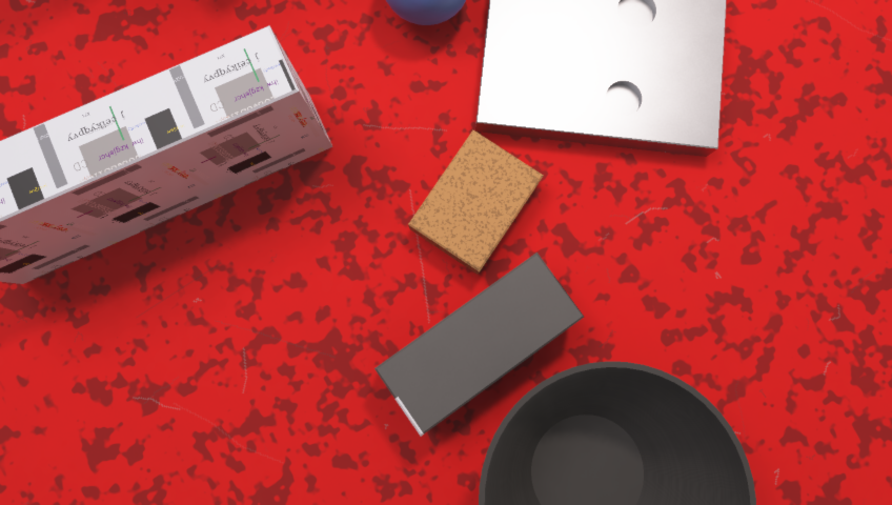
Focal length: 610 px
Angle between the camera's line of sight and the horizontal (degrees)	83
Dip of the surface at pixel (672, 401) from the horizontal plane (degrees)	66
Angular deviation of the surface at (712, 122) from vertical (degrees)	90
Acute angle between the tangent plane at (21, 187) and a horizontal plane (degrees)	0
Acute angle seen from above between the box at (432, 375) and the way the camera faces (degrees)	53
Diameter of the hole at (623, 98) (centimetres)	1.7
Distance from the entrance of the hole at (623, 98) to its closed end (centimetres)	0.5
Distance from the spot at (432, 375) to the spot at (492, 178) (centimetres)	8.9
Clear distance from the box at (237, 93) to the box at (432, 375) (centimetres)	9.6
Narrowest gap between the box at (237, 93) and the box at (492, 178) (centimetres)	5.2
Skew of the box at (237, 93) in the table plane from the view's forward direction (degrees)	64
